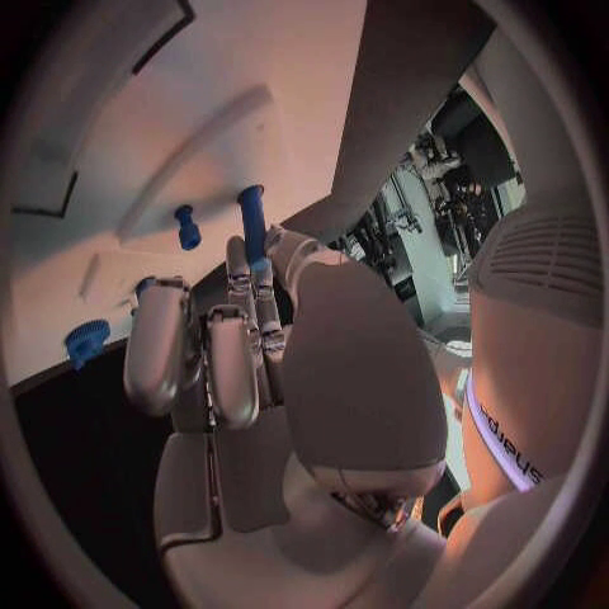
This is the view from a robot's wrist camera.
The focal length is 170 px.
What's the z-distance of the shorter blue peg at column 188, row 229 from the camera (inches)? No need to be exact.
~3 inches
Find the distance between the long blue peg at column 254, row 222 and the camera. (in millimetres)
~111 millimetres
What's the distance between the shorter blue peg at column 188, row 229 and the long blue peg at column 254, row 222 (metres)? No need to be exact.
~0.04 metres
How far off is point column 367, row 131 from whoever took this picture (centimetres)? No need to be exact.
~11 centimetres
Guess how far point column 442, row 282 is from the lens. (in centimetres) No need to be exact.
~219 centimetres
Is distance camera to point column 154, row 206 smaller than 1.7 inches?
no
